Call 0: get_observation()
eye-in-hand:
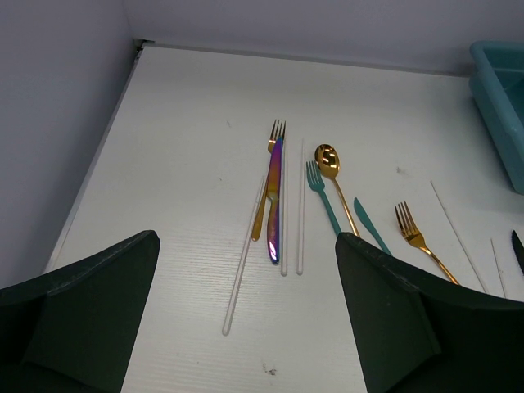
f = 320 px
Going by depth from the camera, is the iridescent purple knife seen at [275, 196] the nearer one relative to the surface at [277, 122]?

Yep

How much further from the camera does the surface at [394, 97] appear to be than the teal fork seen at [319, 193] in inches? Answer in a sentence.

It's 4.6 inches deeper.

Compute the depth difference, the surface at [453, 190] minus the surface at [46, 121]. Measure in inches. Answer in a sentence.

The surface at [453, 190] sits 3.2 inches further back.

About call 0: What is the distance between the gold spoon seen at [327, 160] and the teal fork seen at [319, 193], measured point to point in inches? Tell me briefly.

approx 2.1 inches

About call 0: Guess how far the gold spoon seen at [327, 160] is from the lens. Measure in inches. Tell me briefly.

Roughly 19.1 inches from the viewpoint.

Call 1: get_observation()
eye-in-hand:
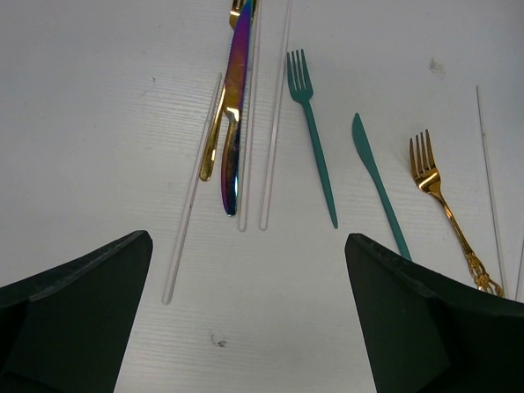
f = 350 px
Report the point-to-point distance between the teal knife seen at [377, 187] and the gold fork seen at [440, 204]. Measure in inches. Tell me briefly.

2.7 inches

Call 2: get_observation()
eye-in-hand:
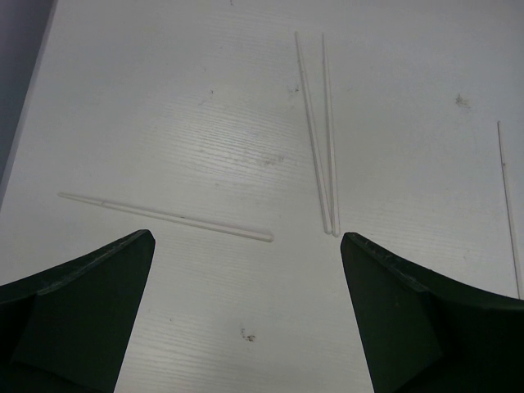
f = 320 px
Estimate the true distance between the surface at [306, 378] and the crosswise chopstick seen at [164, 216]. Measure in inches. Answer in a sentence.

It's about 8.7 inches.

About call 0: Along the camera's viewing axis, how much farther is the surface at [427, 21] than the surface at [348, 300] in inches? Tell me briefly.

By about 17.7 inches.

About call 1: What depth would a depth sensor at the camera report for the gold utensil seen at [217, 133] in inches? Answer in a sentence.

That's 13.3 inches.

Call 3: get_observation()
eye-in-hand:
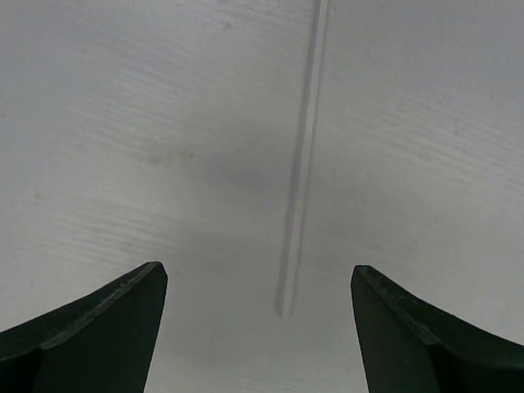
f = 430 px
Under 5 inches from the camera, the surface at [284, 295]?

Nope

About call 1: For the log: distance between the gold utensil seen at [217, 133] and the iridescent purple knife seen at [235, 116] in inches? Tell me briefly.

~1.0 inches

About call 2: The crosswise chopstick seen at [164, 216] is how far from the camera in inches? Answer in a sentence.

It's about 13.2 inches away.

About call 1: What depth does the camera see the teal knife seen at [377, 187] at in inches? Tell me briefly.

Roughly 13.6 inches from the viewpoint.

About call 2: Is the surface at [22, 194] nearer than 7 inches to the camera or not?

Nope

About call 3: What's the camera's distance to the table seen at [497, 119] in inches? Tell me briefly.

Around 8.2 inches.

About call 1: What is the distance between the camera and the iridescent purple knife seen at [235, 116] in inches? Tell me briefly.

Depth: 13.2 inches.

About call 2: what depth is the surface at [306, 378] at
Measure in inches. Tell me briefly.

12.8 inches.

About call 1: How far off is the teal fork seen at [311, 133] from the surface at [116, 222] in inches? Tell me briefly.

Roughly 8.2 inches.

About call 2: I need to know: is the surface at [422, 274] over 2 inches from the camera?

Yep

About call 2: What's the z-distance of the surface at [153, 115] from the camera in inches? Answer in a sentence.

The depth is 13.7 inches.

